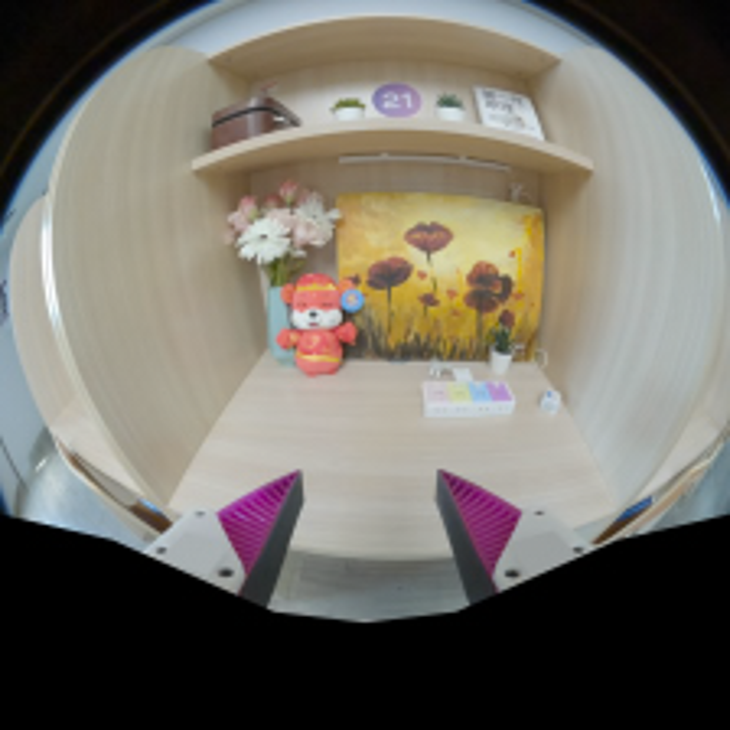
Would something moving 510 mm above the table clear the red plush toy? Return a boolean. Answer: true
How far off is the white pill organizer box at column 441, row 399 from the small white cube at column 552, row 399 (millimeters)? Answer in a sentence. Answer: They're about 253 mm apart.
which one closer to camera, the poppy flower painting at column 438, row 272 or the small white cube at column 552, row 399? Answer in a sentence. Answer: The small white cube is closer.
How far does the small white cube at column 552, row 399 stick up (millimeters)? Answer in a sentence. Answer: It's 23 mm tall.
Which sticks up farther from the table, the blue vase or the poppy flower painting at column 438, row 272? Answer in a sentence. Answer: It's the poppy flower painting.
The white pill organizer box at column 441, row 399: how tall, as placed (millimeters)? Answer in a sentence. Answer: It's 37 mm tall.
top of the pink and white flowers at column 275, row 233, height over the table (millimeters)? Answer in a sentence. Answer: Its top is 410 mm up.
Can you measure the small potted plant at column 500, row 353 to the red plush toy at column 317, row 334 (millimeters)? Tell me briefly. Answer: 424 mm or so.
